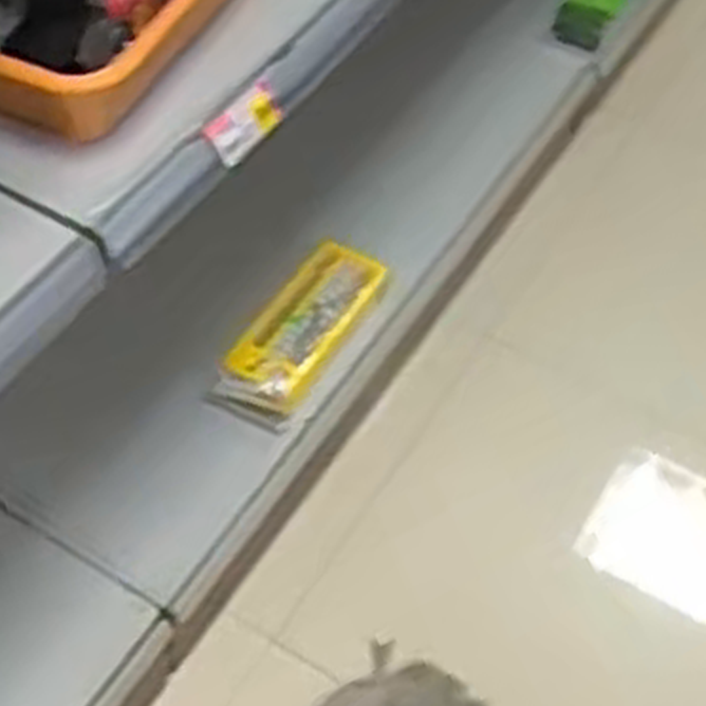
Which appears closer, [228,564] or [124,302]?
[228,564]

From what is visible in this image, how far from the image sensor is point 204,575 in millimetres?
1618

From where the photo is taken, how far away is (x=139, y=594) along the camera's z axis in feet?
5.103

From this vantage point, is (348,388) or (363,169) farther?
(363,169)

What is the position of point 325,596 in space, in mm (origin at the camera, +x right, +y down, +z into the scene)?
(-38, 326, 1762)

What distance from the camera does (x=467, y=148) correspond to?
82.96 inches

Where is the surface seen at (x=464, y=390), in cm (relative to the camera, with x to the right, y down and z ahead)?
(16.5, 5.4, 195.1)

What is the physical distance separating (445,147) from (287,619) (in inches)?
32.36

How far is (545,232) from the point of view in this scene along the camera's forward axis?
2.302m

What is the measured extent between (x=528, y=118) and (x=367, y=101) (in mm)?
276

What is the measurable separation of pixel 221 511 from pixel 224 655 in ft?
0.662

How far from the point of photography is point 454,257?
6.279 ft

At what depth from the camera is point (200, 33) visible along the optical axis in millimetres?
1137

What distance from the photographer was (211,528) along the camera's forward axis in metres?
1.626

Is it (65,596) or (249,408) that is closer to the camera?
(65,596)

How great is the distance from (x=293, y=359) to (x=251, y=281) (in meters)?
0.416

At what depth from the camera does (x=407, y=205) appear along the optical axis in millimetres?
2119

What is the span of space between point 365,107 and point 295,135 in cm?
12.1

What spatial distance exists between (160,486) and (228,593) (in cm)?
18.6

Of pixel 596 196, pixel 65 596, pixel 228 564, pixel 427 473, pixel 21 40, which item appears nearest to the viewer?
pixel 21 40

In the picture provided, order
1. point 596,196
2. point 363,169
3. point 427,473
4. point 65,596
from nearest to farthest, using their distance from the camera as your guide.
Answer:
point 65,596 < point 427,473 < point 363,169 < point 596,196

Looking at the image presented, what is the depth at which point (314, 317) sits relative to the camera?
176.8 cm

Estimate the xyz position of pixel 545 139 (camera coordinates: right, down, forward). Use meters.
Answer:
(0.302, -0.335, 2.026)
